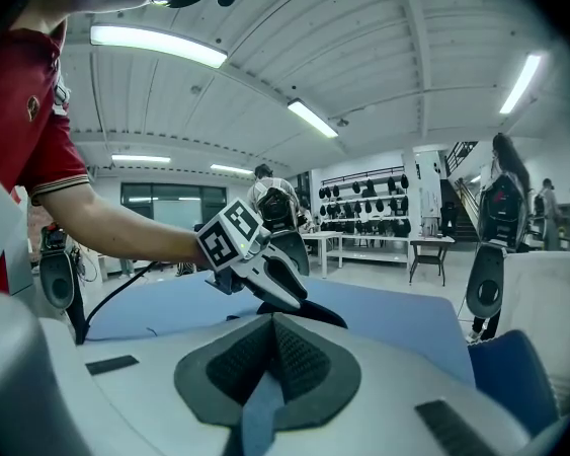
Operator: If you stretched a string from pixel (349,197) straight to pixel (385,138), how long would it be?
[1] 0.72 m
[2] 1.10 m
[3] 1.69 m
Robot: 3
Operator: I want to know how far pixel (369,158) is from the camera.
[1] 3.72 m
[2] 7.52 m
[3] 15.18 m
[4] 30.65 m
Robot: 1
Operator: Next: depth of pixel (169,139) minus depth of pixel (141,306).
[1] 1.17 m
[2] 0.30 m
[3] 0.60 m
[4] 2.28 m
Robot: 4
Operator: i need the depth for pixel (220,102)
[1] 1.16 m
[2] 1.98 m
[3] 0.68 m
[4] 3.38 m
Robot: 2
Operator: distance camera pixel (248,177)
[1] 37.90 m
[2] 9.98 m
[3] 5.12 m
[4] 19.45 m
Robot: 3
